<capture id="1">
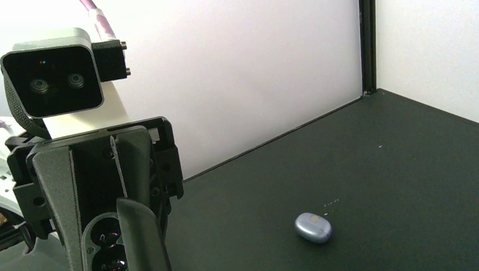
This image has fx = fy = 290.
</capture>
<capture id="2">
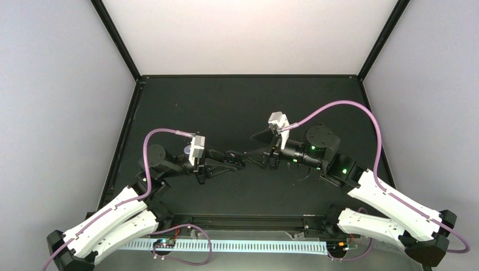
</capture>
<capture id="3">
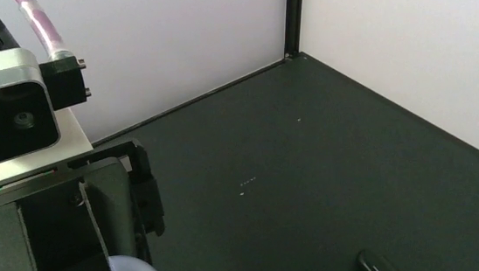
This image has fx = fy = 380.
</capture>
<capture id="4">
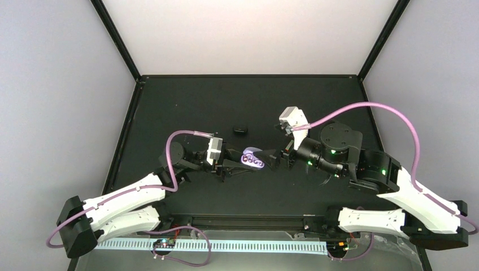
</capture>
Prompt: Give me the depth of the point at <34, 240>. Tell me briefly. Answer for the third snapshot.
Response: Looks like 17.8 cm.

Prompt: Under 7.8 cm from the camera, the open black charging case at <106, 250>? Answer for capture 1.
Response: no

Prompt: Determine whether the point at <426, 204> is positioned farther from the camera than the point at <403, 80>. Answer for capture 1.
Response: no

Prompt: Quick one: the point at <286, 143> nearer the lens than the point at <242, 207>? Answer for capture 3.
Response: no

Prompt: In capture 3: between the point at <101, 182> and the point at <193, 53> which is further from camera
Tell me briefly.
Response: It would be the point at <193, 53>.

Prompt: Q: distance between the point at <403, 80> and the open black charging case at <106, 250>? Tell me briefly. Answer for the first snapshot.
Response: Around 85.5 cm, point to point.

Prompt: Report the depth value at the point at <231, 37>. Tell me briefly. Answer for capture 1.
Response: It's 69.5 cm away.

